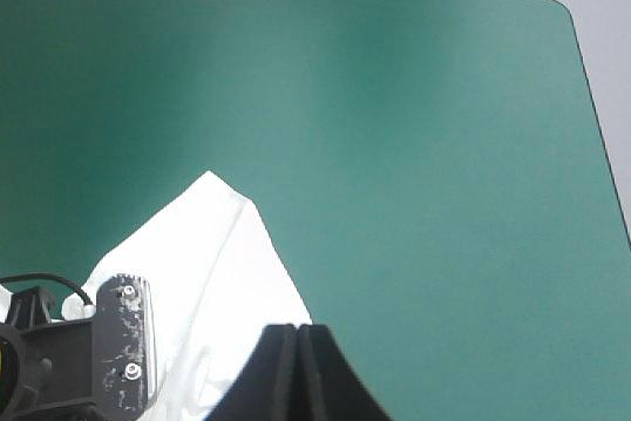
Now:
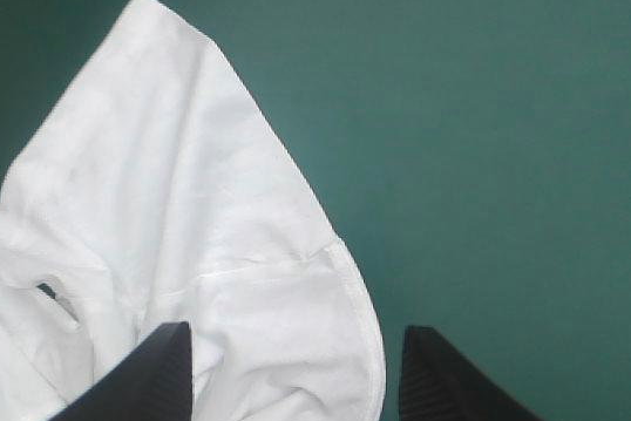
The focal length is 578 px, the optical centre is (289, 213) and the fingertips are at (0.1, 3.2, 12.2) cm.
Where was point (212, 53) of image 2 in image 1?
[249, 207]
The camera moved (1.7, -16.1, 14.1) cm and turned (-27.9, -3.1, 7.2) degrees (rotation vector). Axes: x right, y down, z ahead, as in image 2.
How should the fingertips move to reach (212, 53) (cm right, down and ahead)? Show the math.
Match in image 1: (249, 207)
Lens distortion: small
With the camera's turn undone = (249, 207) rotated by (27.9, 3.1, -7.2) degrees = (258, -95)
Parallax in y = -95 - 53 = -148 px
Pixels from centre = -95 - 213 = -308 px
Depth = (focal length * move down - pixels from centre * move ahead) / parallax = (578 * (-16.1) - (-308) * 14.1) / (-148) = (-9305.8 - (-4342.8)) / (-148) = -4963 / (-148) = 33.5 cm
Right of the camera = (x - centre x) * depth / focal length = (212 - 289) * 33.5 / 578 = -4.5 cm
Down from the camera = (y - centre y) * depth / focal length = (53 - 213) * 33.5 / 578 = -9.3 cm
From the fingertips = (right, down, depth) - fingertips = (-4.5, -9.3, 33.5) - (0.1, 3.2, 12.2) = (-4.6, -12.5, 21.3) cm
Between the fingers? no
